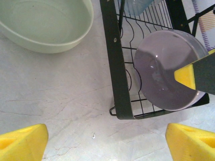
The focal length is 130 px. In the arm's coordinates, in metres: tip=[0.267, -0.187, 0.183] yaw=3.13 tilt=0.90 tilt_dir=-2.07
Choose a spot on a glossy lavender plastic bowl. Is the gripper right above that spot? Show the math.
Glossy lavender plastic bowl: pixel (164, 67)
Going straight down, the gripper lands at: (58, 126)
Offset right in the image ~ 0.187 m
Offset up in the image ~ 0.116 m
Image right, in the arm's axes = (cos(yaw), sin(yaw)) = (cos(3.13), sin(3.13)) = (-1.000, 0.012)
Image up, in the arm's axes = (-sin(yaw), cos(yaw)) = (-0.012, -1.000)
Move = offset right * image right + offset up * image up = 0.187 * (-1.000, 0.012) + 0.116 * (-0.012, -1.000) = (-0.188, -0.114) m
Goal = tip + move = (0.267, -0.187) + (-0.188, -0.114) = (0.079, -0.301) m
Length of the move = sqrt((-0.188)**2 + (-0.114)**2) = 0.220 m
Lined up (within 0.02 m)? 0.220 >= 0.02, so no
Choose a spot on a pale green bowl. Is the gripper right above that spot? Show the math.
Pale green bowl: pixel (43, 23)
Going straight down, the gripper lands at: (58, 126)
Offset right in the image ~ -0.049 m
Offset up in the image ~ 0.192 m
Image right, in the arm's axes = (cos(yaw), sin(yaw)) = (cos(3.13), sin(3.13)) = (-1.000, 0.012)
Image up, in the arm's axes = (-sin(yaw), cos(yaw)) = (-0.012, -1.000)
Move = offset right * image right + offset up * image up = -0.049 * (-1.000, 0.012) + 0.192 * (-0.012, -1.000) = (0.047, -0.193) m
Goal = tip + move = (0.267, -0.187) + (0.047, -0.193) = (0.314, -0.380) m
Length of the move = sqrt(0.047**2 + (-0.193)**2) = 0.199 m
Lined up (within 0.02 m)? 0.199 >= 0.02, so no
